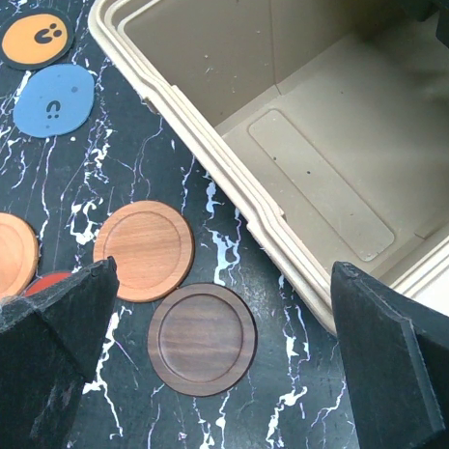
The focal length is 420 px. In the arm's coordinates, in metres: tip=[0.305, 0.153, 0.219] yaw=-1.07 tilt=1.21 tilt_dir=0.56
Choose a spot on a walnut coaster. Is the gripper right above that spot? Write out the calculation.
Walnut coaster: pixel (201, 338)
Spot straight below the gripper: (264, 324)
Gap right in the picture ≈ -0.050 m
Gap up in the picture ≈ -0.010 m
Picture right, in the arm's axes = (cos(yaw), sin(yaw)) = (cos(-1.07), sin(-1.07)) = (0.480, -0.877)
Picture up, in the arm's axes = (-sin(yaw), cos(yaw)) = (0.877, 0.480)
Move = gap right · picture right + gap up · picture up = -0.050 · (0.480, -0.877) + (-0.010) · (0.877, 0.480) = (-0.033, 0.039) m
Target = tip + move = (0.305, 0.153) + (-0.033, 0.039) = (0.272, 0.192) m
Distance to move = √((-0.033)² + 0.039²) = 0.051 m
Lined up (within 0.02 m)? 0.051 ≥ 0.02, so no
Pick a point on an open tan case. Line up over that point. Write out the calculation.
Open tan case: pixel (334, 159)
Spot straight below the gripper: (264, 324)
Gap right in the picture ≈ 0.066 m
Gap up in the picture ≈ 0.142 m
Picture right, in the arm's axes = (cos(yaw), sin(yaw)) = (cos(-1.07), sin(-1.07)) = (0.480, -0.877)
Picture up, in the arm's axes = (-sin(yaw), cos(yaw)) = (0.877, 0.480)
Move = gap right · picture right + gap up · picture up = 0.066 · (0.480, -0.877) + 0.142 · (0.877, 0.480) = (0.156, 0.010) m
Target = tip + move = (0.305, 0.153) + (0.156, 0.010) = (0.461, 0.163) m
Distance to move = √(0.156² + 0.010²) = 0.156 m
Already lined up (within 0.02 m)? 0.156 ≥ 0.02, so no
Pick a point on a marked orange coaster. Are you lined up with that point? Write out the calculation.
Marked orange coaster: pixel (36, 38)
Spot straight below the gripper: (264, 324)
Gap right in the picture ≈ -0.241 m
Gap up in the picture ≈ 0.307 m
Picture right, in the arm's axes = (cos(yaw), sin(yaw)) = (cos(-1.07), sin(-1.07)) = (0.480, -0.877)
Picture up, in the arm's axes = (-sin(yaw), cos(yaw)) = (0.877, 0.480)
Move = gap right · picture right + gap up · picture up = -0.241 · (0.480, -0.877) + 0.307 · (0.877, 0.480) = (0.154, 0.359) m
Target = tip + move = (0.305, 0.153) + (0.154, 0.359) = (0.459, 0.512) m
Distance to move = √(0.154² + 0.359²) = 0.391 m
Lined up (within 0.02 m)? 0.391 ≥ 0.02, so no
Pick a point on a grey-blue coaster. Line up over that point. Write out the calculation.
Grey-blue coaster: pixel (54, 99)
Spot straight below the gripper: (264, 324)
Gap right in the picture ≈ -0.210 m
Gap up in the picture ≈ 0.227 m
Picture right, in the arm's axes = (cos(yaw), sin(yaw)) = (cos(-1.07), sin(-1.07)) = (0.480, -0.877)
Picture up, in the arm's axes = (-sin(yaw), cos(yaw)) = (0.877, 0.480)
Move = gap right · picture right + gap up · picture up = -0.210 · (0.480, -0.877) + 0.227 · (0.877, 0.480) = (0.098, 0.293) m
Target = tip + move = (0.305, 0.153) + (0.098, 0.293) = (0.403, 0.446) m
Distance to move = √(0.098² + 0.293²) = 0.309 m
Already lined up (within 0.02 m)? 0.309 ≥ 0.02, so no
